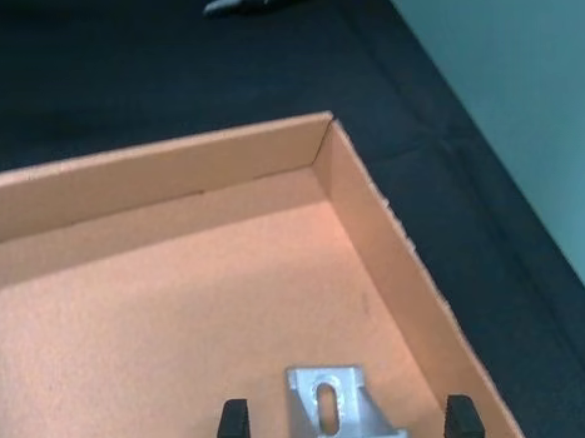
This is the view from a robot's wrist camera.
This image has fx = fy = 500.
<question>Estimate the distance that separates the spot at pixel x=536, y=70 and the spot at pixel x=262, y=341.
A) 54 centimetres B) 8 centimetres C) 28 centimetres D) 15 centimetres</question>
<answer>A</answer>
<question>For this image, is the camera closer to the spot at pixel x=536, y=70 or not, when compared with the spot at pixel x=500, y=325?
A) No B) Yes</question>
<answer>A</answer>
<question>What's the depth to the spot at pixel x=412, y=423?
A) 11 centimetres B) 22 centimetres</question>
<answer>B</answer>
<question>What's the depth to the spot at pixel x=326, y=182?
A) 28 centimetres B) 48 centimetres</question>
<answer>A</answer>
